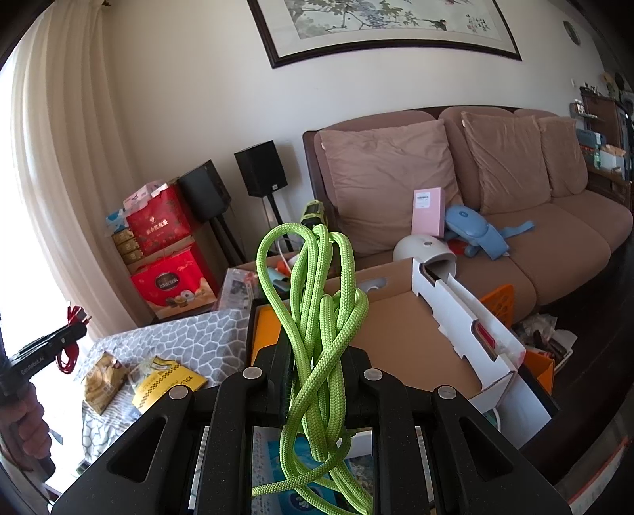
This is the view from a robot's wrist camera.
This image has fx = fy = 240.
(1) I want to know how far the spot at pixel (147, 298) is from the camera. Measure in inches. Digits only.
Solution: 33.7
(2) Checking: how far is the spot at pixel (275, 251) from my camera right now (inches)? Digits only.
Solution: 50.2
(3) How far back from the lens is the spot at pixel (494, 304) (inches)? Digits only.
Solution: 19.2
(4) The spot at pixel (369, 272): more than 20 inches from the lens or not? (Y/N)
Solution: N.
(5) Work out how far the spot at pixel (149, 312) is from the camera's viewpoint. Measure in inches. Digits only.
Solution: 37.4
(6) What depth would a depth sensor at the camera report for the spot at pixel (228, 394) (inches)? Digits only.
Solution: 2.6
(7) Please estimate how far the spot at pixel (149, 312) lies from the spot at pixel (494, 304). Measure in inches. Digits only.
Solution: 51.6
